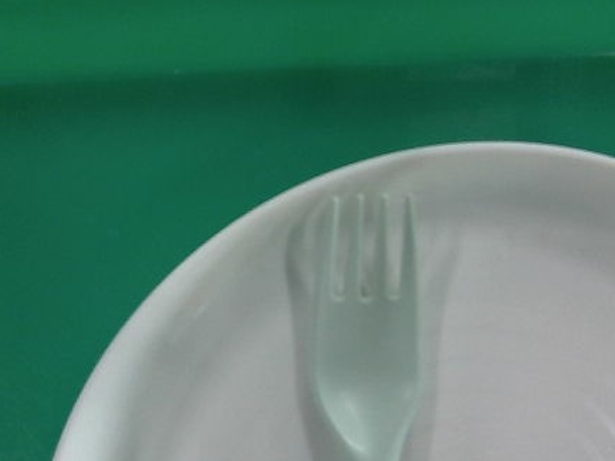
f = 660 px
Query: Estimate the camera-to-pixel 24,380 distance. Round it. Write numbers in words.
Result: Six inches
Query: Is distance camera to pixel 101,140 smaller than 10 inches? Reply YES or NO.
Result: YES
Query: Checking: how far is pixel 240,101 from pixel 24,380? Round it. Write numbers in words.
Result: Three inches
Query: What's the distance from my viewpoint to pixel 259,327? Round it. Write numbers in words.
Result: Six inches
